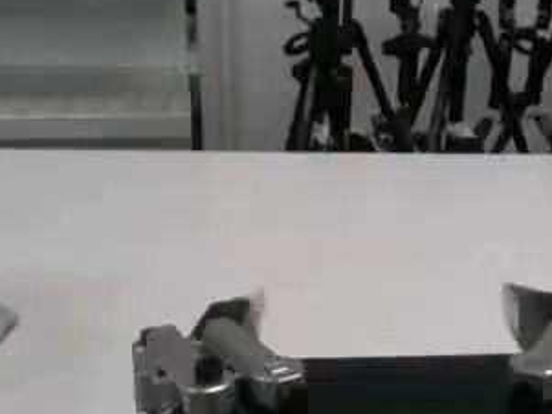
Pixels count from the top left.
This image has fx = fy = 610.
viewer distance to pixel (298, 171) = 25.8 inches.
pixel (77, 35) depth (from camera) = 54.7 inches.
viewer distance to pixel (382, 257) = 18.7 inches.
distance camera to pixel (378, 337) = 14.9 inches.
